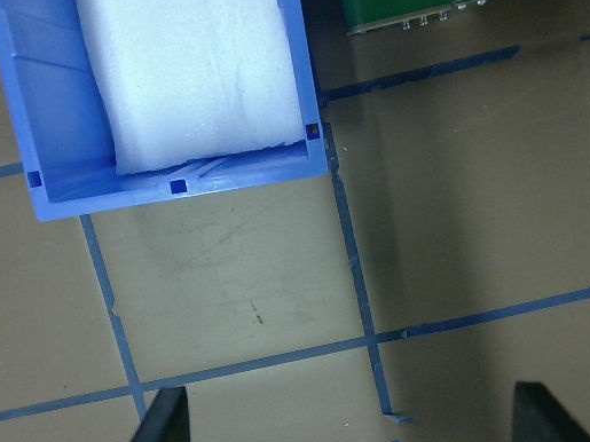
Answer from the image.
Operator: Distance of the surface at (520,0) from the lens (centimeters)? Answer in JSON.
Robot: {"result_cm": 44.8}
Operator: Roughly how far is the surface at (268,28) from the surface at (141,296) in the actual scene (centimeters)? Answer in JSON.
Robot: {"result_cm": 28.1}
Operator: How far from the camera would you say the surface at (13,387) is (centimeters)? Answer in JSON.
Robot: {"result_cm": 56.2}
Operator: What distance separates the surface at (402,376) from the camera (centimeters)? Answer in JSON.
Robot: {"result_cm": 53.9}
